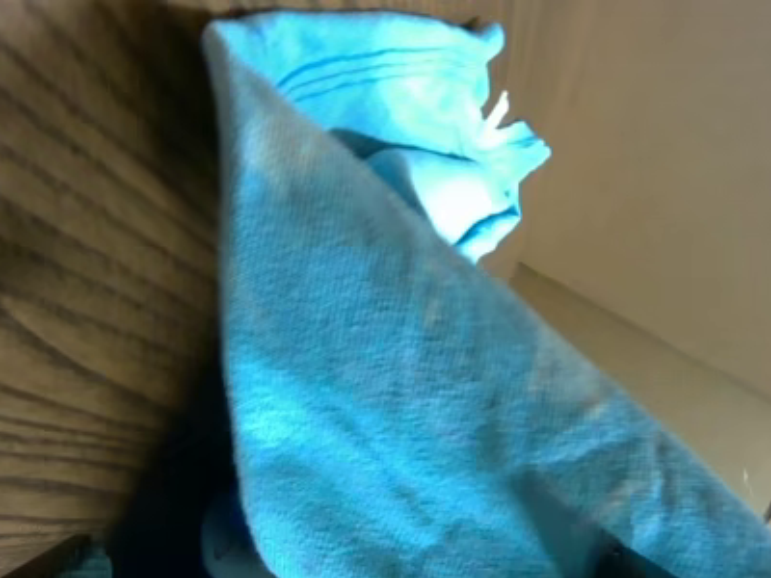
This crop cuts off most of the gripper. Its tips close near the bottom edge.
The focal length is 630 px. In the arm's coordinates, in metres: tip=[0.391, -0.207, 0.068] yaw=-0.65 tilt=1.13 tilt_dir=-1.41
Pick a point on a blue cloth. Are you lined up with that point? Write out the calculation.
Blue cloth: pixel (392, 386)
Spot straight below the gripper: (349, 570)
Offset right in the picture ≈ 0.024 m
Offset up in the picture ≈ 0.015 m
Picture right, in the arm's axes = (cos(yaw), sin(yaw)) = (cos(-0.65), sin(-0.65)) = (0.796, -0.605)
Picture up, in the arm's axes = (-sin(yaw), cos(yaw)) = (0.605, 0.796)
Move = offset right × picture right + offset up × picture up = 0.024 × (0.796, -0.605) + 0.015 × (0.605, 0.796) = (0.028, -0.003) m
New position = tip + move = (0.391, -0.207) + (0.028, -0.003) = (0.419, -0.210) m
Distance to move = √(0.028² + (-0.003)²) = 0.028 m
Lined up (within 0.02 m)? 0.028 ≥ 0.02, so no
